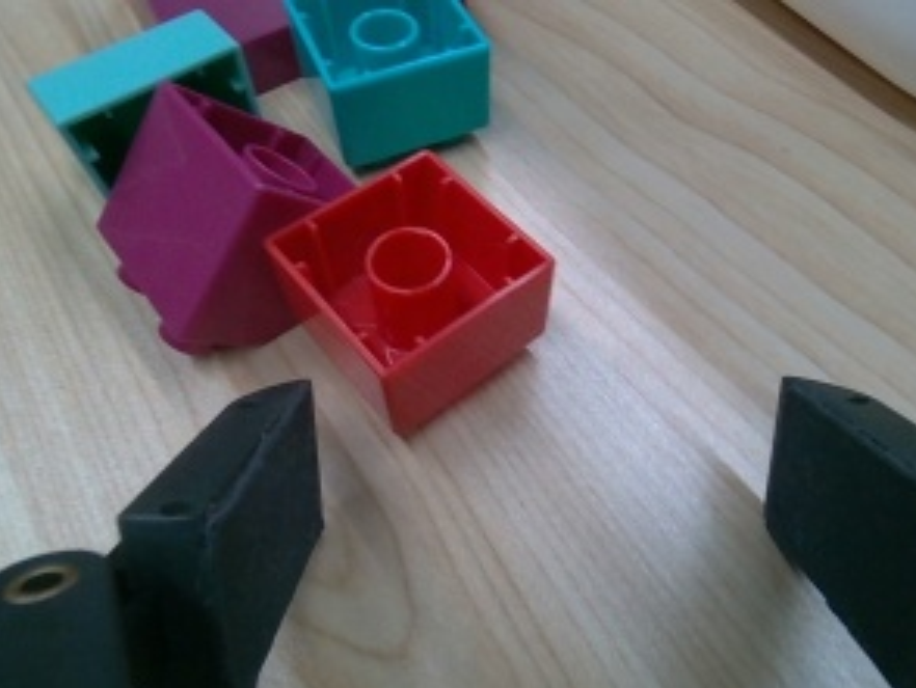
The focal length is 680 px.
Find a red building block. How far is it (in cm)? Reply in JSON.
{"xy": [384, 241], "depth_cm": 9.6}
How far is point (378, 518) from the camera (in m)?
0.105
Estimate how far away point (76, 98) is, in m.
0.112
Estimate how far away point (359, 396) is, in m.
0.115
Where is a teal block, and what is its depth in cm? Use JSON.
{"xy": [91, 94], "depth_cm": 11.2}
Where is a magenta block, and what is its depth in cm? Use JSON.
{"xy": [266, 63], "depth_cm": 14.9}
